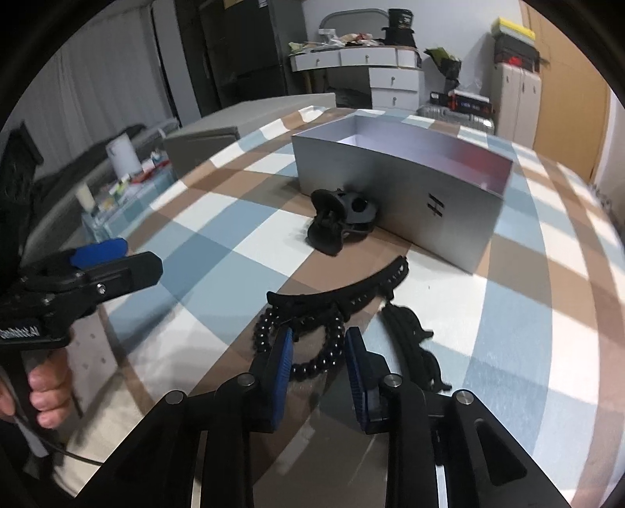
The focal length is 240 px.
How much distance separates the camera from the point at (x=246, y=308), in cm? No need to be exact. approximately 15 cm
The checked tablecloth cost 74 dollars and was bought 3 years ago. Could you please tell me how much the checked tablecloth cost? 74 dollars
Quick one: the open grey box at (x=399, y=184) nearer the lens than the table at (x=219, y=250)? yes
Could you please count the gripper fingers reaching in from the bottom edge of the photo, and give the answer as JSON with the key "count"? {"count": 2}
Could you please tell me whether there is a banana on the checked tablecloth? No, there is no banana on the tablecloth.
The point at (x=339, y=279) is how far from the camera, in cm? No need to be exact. approximately 16 cm
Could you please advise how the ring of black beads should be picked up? Gently, without pulling or stretching it
